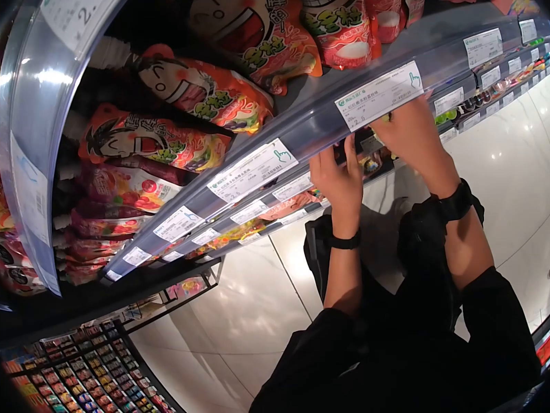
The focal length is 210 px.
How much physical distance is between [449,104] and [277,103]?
0.41 m

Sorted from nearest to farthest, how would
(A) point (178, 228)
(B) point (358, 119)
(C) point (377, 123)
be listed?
(B) point (358, 119) < (C) point (377, 123) < (A) point (178, 228)

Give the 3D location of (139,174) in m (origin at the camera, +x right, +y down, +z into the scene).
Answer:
(-0.145, -0.033, 0.190)

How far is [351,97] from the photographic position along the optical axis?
16.7 cm

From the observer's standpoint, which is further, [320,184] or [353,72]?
[320,184]

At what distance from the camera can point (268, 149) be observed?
20.4 centimetres

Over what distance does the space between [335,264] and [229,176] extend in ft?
0.86

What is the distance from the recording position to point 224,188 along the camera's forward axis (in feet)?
0.78

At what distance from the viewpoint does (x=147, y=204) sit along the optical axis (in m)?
0.22

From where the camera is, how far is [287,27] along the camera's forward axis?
10.4cm

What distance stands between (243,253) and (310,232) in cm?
68.1

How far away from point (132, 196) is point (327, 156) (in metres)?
0.26

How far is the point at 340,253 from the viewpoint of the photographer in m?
0.36

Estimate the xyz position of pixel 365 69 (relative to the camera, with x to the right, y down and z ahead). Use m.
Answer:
(0.084, -0.126, 0.152)

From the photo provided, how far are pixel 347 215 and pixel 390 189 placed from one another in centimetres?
52.3

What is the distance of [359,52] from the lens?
12.5cm

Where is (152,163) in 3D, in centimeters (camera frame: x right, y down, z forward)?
(-13.1, -4.5, 19.5)

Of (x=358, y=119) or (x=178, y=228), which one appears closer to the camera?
(x=358, y=119)

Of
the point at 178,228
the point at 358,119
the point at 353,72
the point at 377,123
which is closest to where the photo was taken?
the point at 353,72

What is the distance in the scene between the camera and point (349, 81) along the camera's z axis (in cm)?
16.1

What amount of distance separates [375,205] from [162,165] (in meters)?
0.75

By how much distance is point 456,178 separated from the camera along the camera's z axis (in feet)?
0.64
